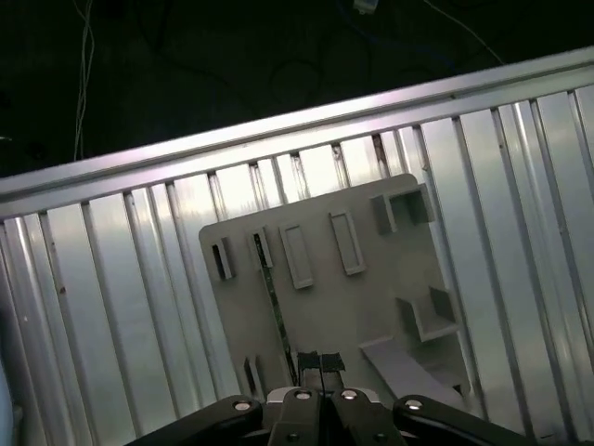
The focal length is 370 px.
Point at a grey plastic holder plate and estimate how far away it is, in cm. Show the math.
Location: (343, 267)
Edges: (225, 333), (440, 276)
Size in the image = √((440 - 225)² + (333 - 276)²) = 222 px
Real size ≈ 20.5 cm
Distance from the camera = focal length × real size / size in the image = 370 × 20.5 / 222 = 34.2 cm
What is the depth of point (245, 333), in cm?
33.3
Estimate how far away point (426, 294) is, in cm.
33.9
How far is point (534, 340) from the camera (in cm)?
35.0
